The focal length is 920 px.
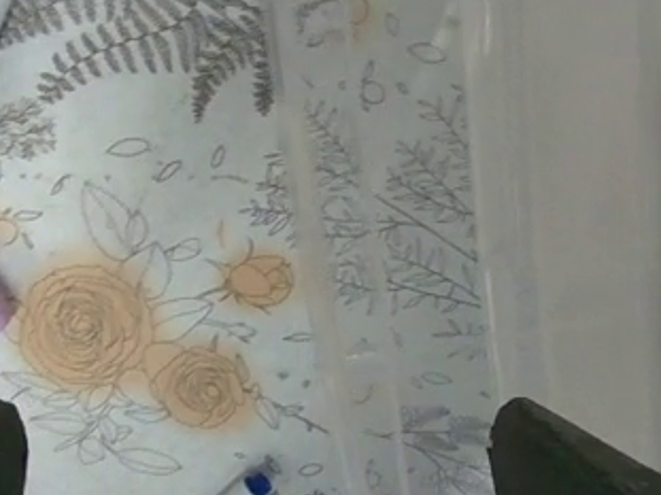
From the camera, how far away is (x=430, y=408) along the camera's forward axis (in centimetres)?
29.4

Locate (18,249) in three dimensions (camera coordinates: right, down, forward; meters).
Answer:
(-0.095, 0.001, 0.273)

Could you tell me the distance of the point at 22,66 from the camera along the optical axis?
0.863ft

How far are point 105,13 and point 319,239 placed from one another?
0.295 ft

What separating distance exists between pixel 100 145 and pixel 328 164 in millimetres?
67

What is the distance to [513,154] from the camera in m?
0.28

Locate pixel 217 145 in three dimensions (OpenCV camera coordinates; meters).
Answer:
(-0.034, -0.030, 0.272)

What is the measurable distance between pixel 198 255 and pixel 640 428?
0.493 feet

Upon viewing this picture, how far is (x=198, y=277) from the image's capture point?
0.28 metres

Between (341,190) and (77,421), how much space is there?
11.1 cm

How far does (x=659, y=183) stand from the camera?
0.928 ft

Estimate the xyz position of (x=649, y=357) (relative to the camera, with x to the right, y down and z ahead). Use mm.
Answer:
(99, 35, 293)

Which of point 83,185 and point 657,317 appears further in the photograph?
point 657,317

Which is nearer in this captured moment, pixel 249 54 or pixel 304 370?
pixel 249 54

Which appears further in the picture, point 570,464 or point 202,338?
point 202,338

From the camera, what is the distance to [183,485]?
29.3cm

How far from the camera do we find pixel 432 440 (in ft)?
0.97

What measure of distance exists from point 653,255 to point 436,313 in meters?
0.07

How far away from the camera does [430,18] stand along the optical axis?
0.27 m

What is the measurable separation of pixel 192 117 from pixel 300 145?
3.3 centimetres

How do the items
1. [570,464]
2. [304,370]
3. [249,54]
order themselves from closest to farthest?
[570,464] < [249,54] < [304,370]

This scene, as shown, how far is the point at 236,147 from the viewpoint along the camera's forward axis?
272 millimetres

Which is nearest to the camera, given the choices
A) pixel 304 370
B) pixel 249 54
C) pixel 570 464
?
pixel 570 464
